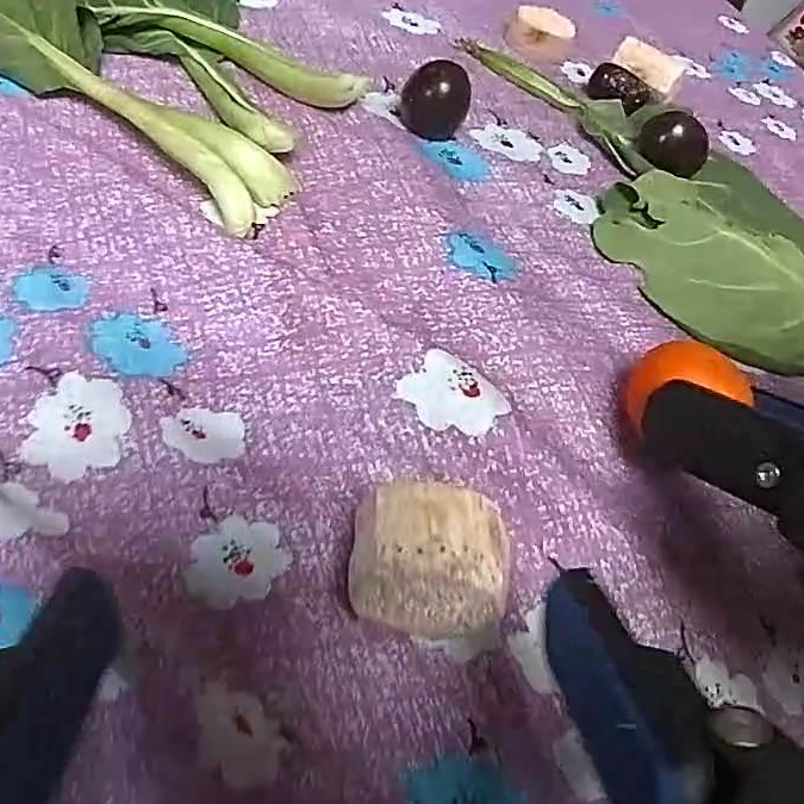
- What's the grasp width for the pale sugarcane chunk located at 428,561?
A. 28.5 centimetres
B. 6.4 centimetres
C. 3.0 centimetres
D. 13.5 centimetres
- C.
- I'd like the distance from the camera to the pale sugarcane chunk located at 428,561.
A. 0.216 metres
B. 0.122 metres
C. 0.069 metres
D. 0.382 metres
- B.
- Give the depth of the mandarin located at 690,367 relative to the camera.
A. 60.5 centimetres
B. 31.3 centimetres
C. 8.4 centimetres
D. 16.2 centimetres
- D.
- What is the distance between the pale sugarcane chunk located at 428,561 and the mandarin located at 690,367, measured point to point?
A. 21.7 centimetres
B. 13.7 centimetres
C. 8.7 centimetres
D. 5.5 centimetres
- C.
